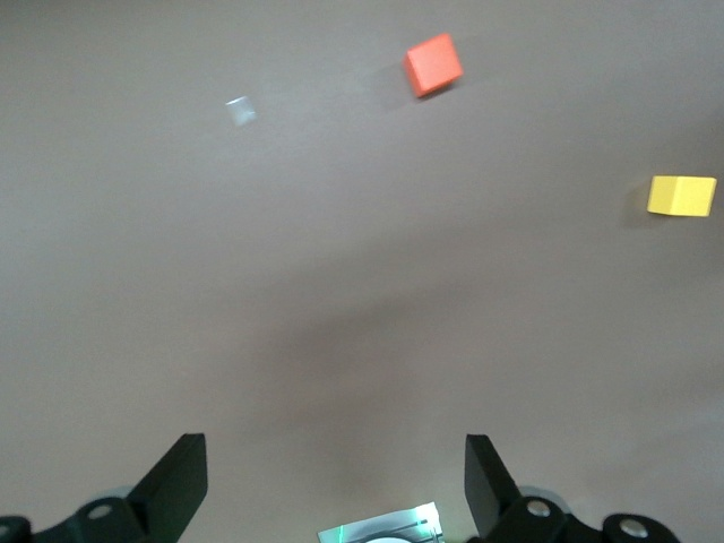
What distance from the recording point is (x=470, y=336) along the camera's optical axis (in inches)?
24.74

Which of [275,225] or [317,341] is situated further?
[317,341]

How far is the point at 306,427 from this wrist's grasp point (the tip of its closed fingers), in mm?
515

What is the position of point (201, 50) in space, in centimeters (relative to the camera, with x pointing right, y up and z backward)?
(-19.7, 27.3, -52.4)

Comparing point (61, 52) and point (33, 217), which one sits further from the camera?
point (33, 217)

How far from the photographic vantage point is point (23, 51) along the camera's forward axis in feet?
1.687

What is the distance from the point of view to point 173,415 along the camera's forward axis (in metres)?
0.632

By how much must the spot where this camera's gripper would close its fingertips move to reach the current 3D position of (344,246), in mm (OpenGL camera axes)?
(-18, 103, -424)

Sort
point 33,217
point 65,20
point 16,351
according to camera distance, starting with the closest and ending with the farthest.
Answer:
point 65,20, point 33,217, point 16,351

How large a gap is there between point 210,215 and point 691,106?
0.645 metres

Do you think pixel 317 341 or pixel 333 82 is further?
pixel 317 341

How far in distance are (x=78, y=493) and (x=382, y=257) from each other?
1.896ft

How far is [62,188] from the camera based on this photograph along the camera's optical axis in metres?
0.552

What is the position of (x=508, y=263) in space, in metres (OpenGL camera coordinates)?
(0.198, 0.019, -0.606)

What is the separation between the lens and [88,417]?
2.052ft

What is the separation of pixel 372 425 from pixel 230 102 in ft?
1.596

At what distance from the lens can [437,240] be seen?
594 millimetres

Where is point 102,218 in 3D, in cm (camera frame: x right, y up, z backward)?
(-34.0, 7.5, -56.3)

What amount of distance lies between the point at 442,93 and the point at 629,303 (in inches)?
15.77

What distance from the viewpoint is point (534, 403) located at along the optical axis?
659 millimetres

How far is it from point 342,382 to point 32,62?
558 millimetres

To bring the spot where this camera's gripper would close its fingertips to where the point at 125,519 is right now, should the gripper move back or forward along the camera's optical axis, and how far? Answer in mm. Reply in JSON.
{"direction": "back", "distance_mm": 65}

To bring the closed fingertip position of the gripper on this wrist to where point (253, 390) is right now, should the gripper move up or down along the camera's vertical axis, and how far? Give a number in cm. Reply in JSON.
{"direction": "down", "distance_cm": 10.2}

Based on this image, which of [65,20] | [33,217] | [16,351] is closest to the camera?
[65,20]

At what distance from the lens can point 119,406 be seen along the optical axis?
624mm

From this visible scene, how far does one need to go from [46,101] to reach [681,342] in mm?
921

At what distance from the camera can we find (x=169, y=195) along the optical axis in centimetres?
56.1
